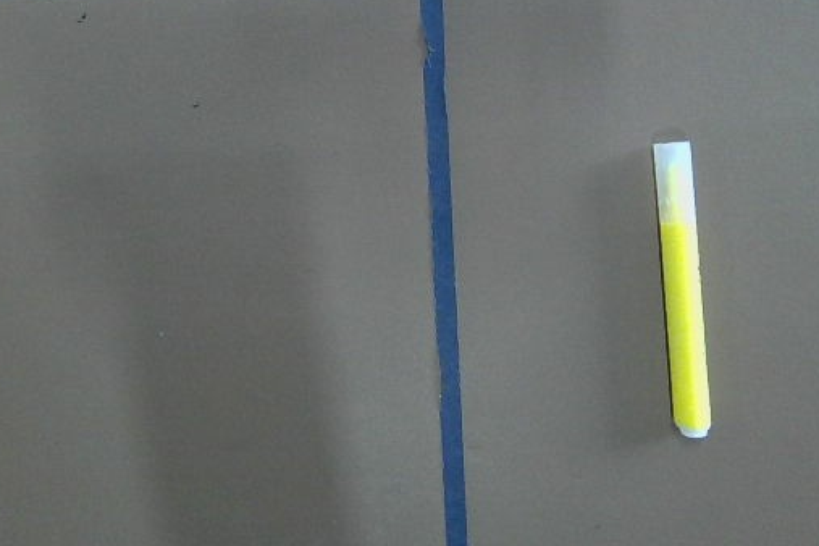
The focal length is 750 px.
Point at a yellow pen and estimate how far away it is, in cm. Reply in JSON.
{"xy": [672, 155], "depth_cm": 33.2}
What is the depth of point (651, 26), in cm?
33.3
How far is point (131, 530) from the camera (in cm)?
35.5
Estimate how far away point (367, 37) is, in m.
0.34
